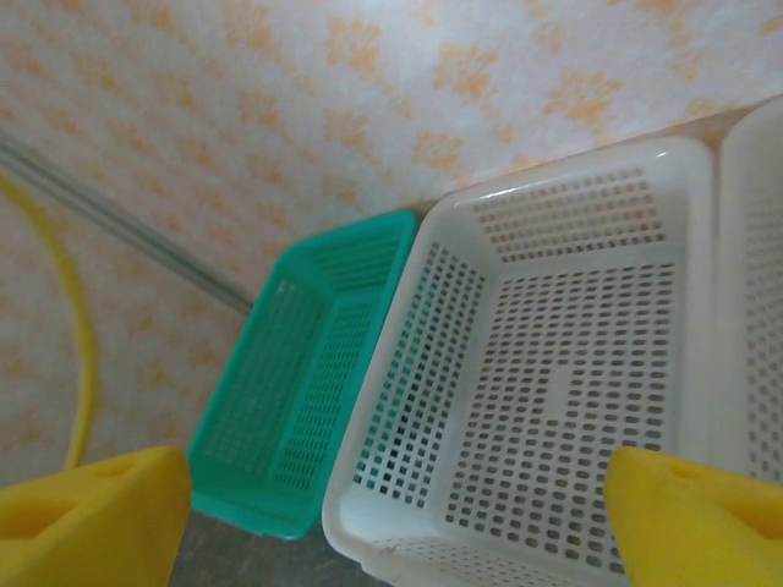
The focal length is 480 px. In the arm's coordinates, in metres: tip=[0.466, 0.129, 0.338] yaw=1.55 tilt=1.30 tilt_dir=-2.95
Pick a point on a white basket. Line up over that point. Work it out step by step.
White basket: pixel (542, 347)
Spot straight below the gripper: below the image
Error right in the image ~ -0.055 m
Error up in the image ~ 0.237 m
Image right, in the arm's axes = (cos(yaw), sin(yaw)) = (cos(1.55), sin(1.55)) = (0.021, 1.000)
Image up, in the arm's axes = (-sin(yaw), cos(yaw)) = (-1.000, 0.021)
Move = error right * image right + error up * image up = -0.055 * (0.021, 1.000) + 0.237 * (-1.000, 0.021) = (-0.238, -0.050) m
Target = tip + move = (0.466, 0.129) + (-0.238, -0.050) = (0.228, 0.079) m
Length of the move = sqrt((-0.238)**2 + (-0.050)**2) = 0.243 m
Lined up to begin with (within 0.02 m)? 0.243 >= 0.02, so no
